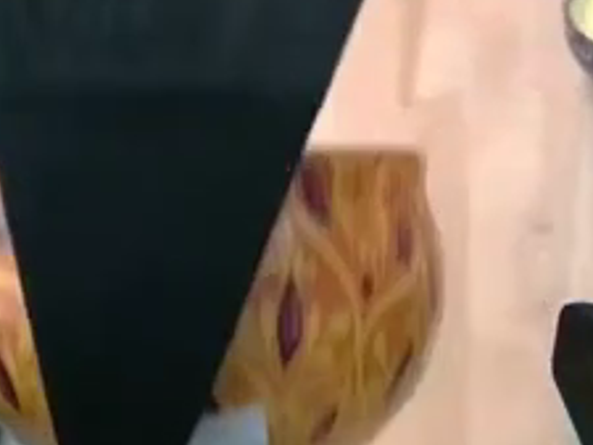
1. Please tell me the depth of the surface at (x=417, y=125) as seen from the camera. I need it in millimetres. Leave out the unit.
576
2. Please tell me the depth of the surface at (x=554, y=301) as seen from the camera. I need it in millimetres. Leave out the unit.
476
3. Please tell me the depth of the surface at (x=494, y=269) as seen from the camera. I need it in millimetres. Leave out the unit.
501
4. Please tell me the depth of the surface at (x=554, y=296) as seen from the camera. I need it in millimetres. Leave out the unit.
477
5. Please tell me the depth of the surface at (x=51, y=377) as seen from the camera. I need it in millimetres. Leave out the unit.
75
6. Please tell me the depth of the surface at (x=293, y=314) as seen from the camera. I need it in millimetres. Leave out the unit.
85
